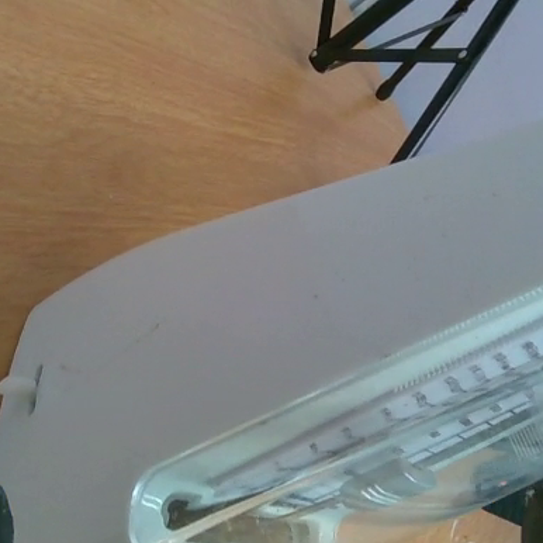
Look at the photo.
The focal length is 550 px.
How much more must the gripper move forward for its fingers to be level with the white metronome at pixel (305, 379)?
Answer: 0.8 inches.
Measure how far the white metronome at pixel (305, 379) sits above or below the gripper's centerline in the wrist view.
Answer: Up 0.6 inches.
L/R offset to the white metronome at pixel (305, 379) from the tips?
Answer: Right 0.3 inches.
